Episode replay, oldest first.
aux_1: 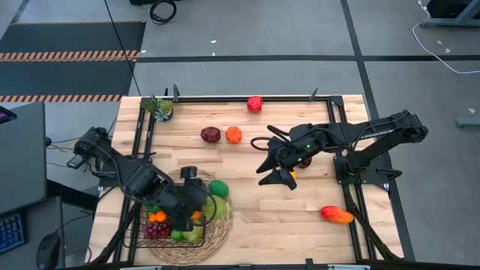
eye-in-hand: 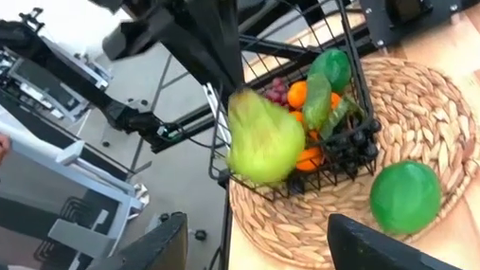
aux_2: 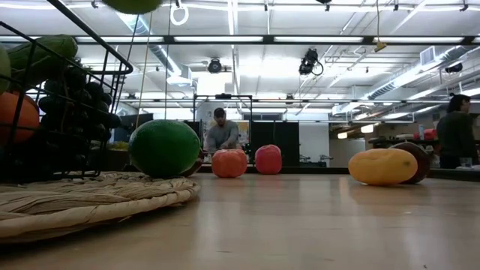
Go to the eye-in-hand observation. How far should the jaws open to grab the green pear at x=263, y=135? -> Approx. 67 mm.
